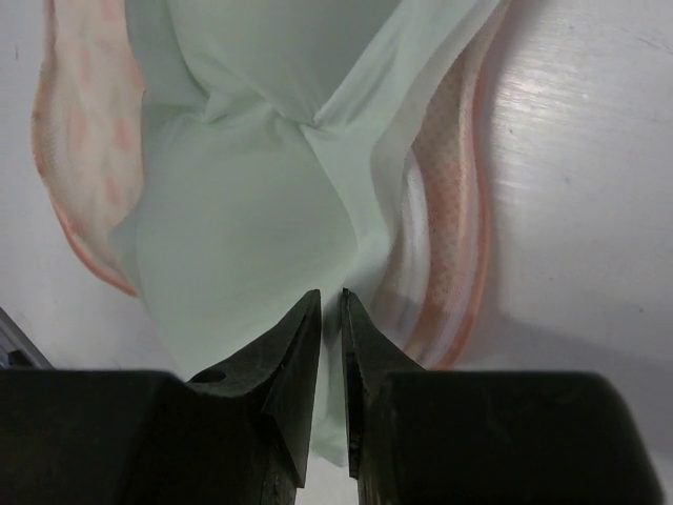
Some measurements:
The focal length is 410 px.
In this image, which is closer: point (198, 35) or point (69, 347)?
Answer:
Point (198, 35)
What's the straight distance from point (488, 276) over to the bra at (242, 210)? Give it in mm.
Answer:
108 mm
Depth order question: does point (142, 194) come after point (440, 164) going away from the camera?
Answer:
Yes
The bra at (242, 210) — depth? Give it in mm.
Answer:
186 mm
